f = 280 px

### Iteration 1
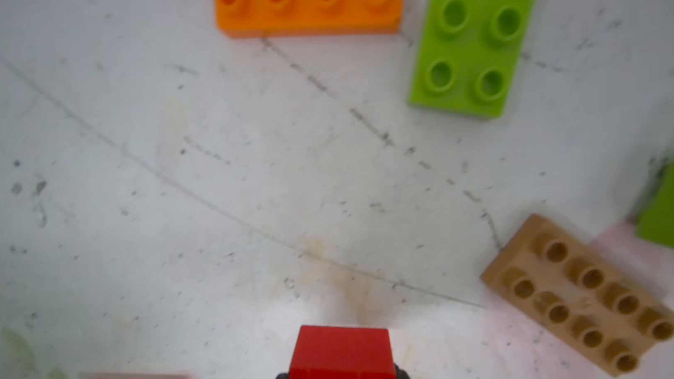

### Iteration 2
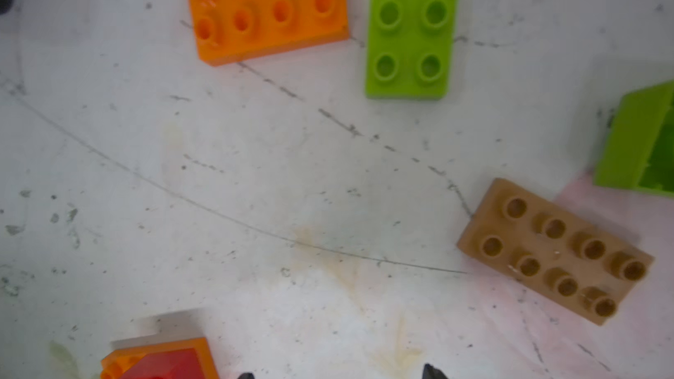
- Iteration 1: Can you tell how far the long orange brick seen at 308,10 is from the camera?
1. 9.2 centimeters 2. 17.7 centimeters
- 1
